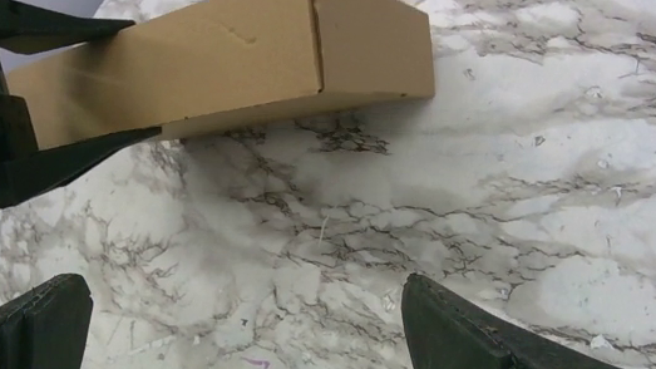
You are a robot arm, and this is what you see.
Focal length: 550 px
[INFO] the box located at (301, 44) left-right relation to gripper: Right
[INFO] fingers to the box forward along the approach axis: 0.149m
